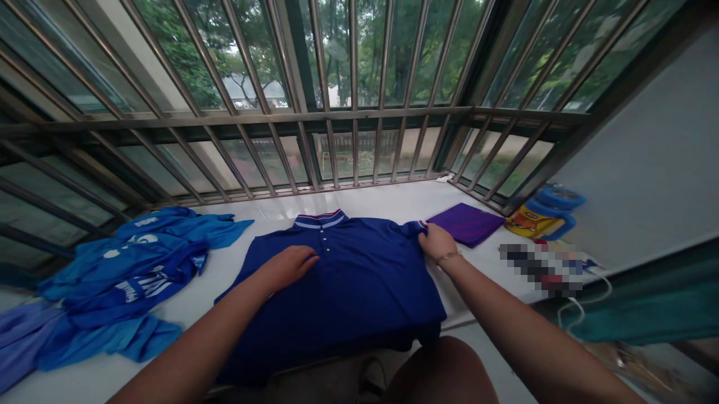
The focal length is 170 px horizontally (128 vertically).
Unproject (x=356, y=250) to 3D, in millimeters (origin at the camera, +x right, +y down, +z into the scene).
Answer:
(5, 221, 542)

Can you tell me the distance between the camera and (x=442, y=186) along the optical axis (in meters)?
0.86

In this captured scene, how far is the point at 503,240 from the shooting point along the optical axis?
0.56 metres

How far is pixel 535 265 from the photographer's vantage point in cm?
48.9

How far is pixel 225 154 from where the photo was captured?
646 mm

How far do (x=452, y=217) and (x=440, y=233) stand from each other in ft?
0.71

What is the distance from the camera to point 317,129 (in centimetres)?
69.5

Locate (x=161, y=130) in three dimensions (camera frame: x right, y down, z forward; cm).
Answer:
(-60.6, -27.7, 54.7)

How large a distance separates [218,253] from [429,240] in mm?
652

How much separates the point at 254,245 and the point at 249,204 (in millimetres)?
353

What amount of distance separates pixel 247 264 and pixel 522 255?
2.636 ft

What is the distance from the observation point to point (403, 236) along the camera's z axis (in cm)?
58.7

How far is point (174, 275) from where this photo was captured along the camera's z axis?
0.45 m

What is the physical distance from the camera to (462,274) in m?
0.36

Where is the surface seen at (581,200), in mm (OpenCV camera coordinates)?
(633, 14, 485)

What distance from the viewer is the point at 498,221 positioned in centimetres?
62.5

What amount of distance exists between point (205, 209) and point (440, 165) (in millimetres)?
1226
